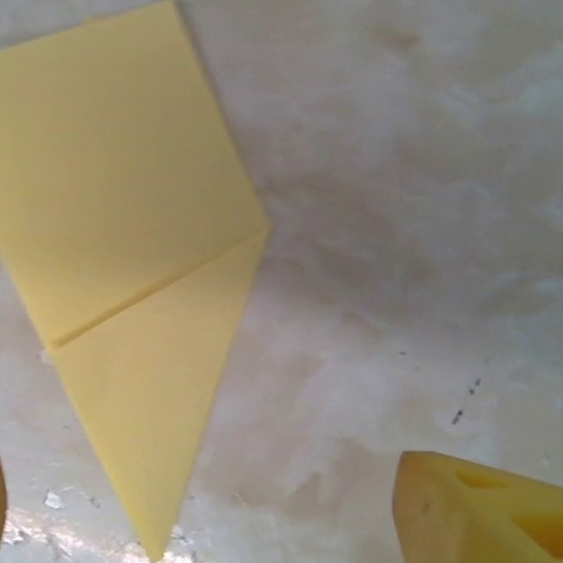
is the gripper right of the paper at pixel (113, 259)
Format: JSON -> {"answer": true}
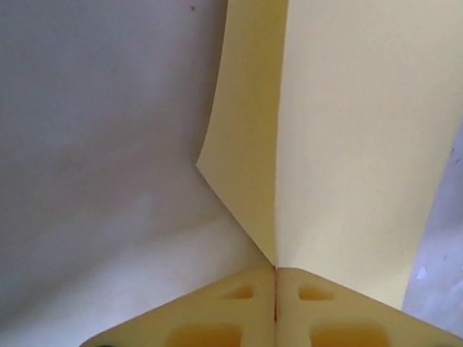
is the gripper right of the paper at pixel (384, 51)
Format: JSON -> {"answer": false}
